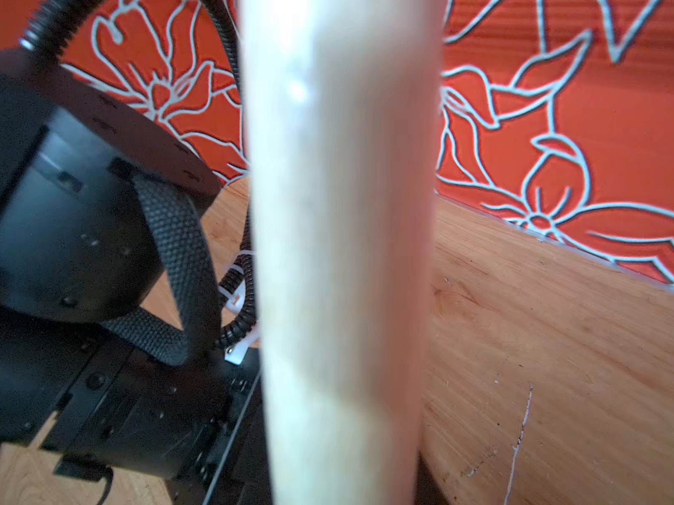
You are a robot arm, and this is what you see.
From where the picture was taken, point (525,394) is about 9.8in away.
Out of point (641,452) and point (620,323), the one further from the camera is point (620,323).
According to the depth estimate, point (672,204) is 11.2in from the camera.
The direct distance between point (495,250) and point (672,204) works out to 6.7in.
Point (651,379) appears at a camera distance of 9.6in.
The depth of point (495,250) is 14.3in.
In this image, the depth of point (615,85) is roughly 10.6in.
